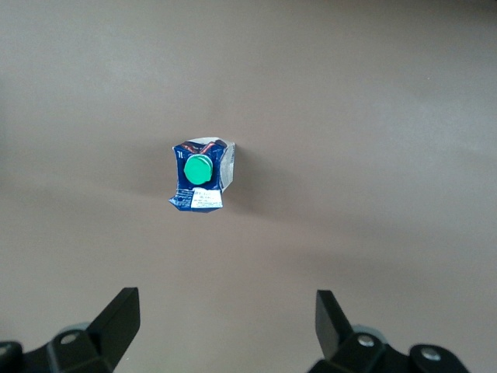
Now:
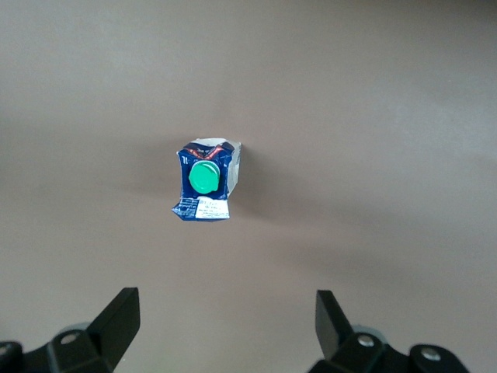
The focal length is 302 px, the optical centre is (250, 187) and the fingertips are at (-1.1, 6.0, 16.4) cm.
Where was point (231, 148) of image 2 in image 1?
[223, 145]
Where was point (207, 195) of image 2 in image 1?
[202, 185]
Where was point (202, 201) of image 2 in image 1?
[197, 192]
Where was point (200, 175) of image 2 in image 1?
[194, 167]
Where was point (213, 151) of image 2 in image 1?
[207, 146]
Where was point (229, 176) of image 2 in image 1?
[223, 171]
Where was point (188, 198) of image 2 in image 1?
[183, 189]
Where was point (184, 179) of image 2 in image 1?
[179, 172]
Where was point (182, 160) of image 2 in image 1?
[178, 154]
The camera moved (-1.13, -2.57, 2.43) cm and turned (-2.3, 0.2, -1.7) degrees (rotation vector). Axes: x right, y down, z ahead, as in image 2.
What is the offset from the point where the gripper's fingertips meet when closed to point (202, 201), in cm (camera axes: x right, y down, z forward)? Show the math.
Same point in image 1: (197, 192)
Lens distortion: small
With the camera's turn undone = (197, 192) rotated by (2.3, -0.2, 1.7) degrees = (196, 178)
Parallax in y = 178 - 201 = -23 px
Pixels from centre = 178 - 187 = -9 px
Depth = (focal length · move down - pixels from centre · move ahead) / parallax = (302 · (-2.57) - (-9) · 2.43) / (-23) = (-776.14 - (-21.87)) / (-23) = -754.27 / (-23) = 32.8 cm
Right of the camera = (x - centre x) · depth / focal length = (202 - 250) · 32.8 / 302 = -5.2 cm
Down from the camera = (y - centre y) · depth / focal length = (201 - 187) · 32.8 / 302 = 1.5 cm
Offset = (right, down, depth) - fingertips = (-5.2, 1.5, 32.8) - (-1.1, 6.0, 16.4) = (-4.1, -4.5, 16.4) cm
Would closing now pinch that exact spot? no
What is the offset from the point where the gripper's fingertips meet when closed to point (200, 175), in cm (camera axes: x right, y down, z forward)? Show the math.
Same point in image 1: (194, 167)
Lens distortion: small
With the camera's turn undone = (194, 167) rotated by (2.3, -0.2, 1.7) degrees = (194, 153)
Parallax in y = 153 - 175 = -22 px
Pixels from centre = 153 - 187 = -34 px
Depth = (focal length · move down - pixels from centre · move ahead) / parallax = (302 · (-2.57) - (-34) · 2.43) / (-22) = (-776.14 - (-82.62)) / (-22) = -693.52 / (-22) = 31.5 cm
Right of the camera = (x - centre x) · depth / focal length = (200 - 250) · 31.5 / 302 = -5.2 cm
Down from the camera = (y - centre y) · depth / focal length = (175 - 187) · 31.5 / 302 = -1.3 cm
Offset = (right, down, depth) - fingertips = (-5.2, -1.3, 31.5) - (-1.1, 6.0, 16.4) = (-4.1, -7.3, 15.1) cm
Would closing now pinch that exact spot? no
